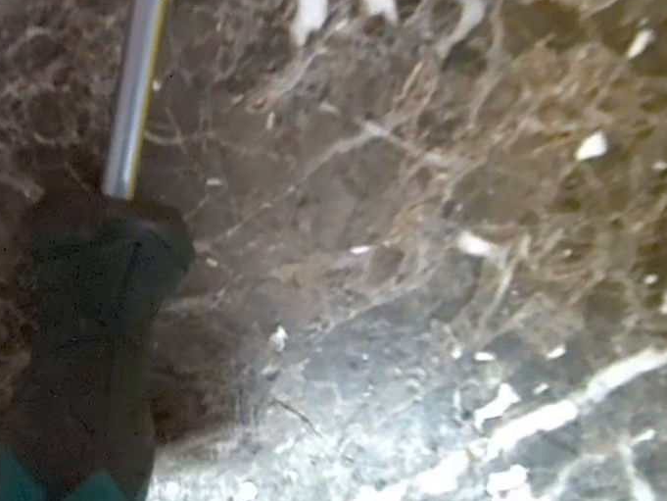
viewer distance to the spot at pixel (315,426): 0.136m.
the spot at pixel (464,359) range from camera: 0.146m.
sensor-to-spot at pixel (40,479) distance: 0.089m.
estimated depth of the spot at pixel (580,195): 0.149m.
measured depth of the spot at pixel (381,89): 0.130m.
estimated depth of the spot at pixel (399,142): 0.133m.
